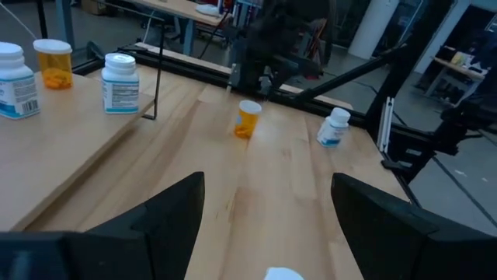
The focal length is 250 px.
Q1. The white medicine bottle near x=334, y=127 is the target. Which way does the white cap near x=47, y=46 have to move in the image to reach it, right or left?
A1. Right.

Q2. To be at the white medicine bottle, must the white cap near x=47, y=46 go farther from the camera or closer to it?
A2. Farther.

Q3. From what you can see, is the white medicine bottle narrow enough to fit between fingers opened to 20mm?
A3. No.

